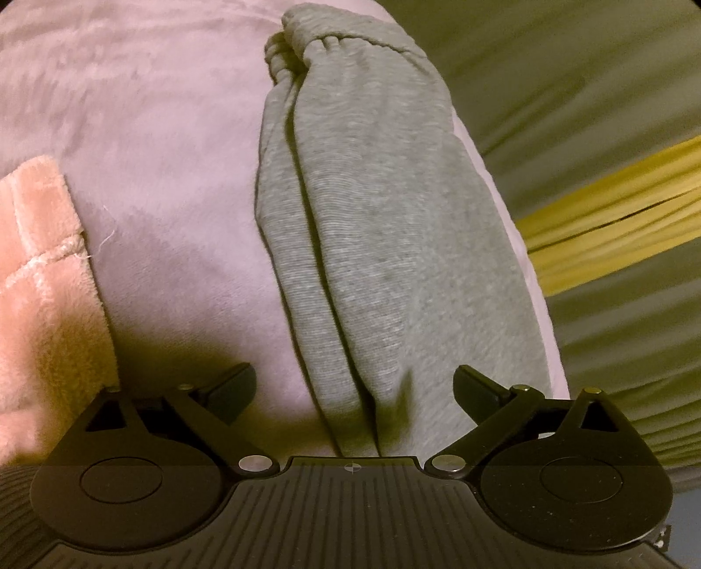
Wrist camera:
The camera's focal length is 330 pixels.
Depth estimate for point x=345, y=89, please. Roughly is fine.
approx. 24 cm
Give an estimate of the distance between point x=358, y=160 and the grey pants seen at x=373, y=228. Roughly is fine. (Use n/a if it's out of view.)
approx. 5 cm
Locate a mauve blanket and estimate the distance from the camera (centimetres). (Use n/a if it's out of view.)
x=167, y=153, 19 cm
